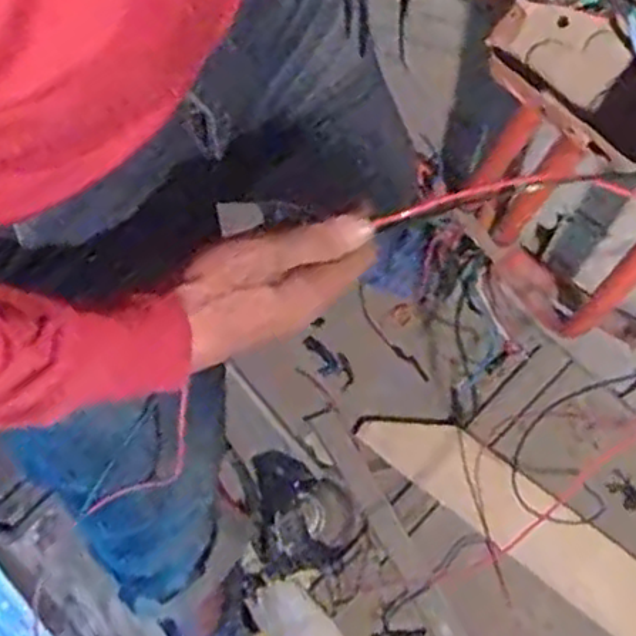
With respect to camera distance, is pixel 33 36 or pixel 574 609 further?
pixel 574 609

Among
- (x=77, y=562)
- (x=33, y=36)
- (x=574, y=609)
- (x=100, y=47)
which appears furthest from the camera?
(x=77, y=562)

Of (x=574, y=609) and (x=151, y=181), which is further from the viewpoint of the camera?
(x=574, y=609)

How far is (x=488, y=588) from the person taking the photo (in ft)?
4.122

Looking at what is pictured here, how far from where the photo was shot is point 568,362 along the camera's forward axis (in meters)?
1.296

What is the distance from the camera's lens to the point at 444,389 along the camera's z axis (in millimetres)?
1314

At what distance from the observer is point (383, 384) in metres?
1.324

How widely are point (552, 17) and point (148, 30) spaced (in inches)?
8.42

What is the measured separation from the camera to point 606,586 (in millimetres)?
1239

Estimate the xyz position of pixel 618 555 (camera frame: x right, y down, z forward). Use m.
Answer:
(0.425, 0.332, 1.246)

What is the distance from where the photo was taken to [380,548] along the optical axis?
1271mm

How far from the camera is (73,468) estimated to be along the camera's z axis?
721 millimetres

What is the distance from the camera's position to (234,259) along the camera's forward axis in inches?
18.58

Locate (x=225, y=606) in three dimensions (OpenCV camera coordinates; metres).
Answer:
(-0.122, 0.388, 1.260)

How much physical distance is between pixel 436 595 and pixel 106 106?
1.031 m

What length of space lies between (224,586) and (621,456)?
0.594m

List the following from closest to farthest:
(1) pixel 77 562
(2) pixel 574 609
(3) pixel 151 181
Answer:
(3) pixel 151 181 < (2) pixel 574 609 < (1) pixel 77 562

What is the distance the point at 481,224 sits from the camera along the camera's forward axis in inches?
40.19

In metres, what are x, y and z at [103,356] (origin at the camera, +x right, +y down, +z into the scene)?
(-0.107, 0.018, 0.455)

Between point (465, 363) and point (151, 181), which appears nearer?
point (151, 181)

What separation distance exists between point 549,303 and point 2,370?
2.388ft

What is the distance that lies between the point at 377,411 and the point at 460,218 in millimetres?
390
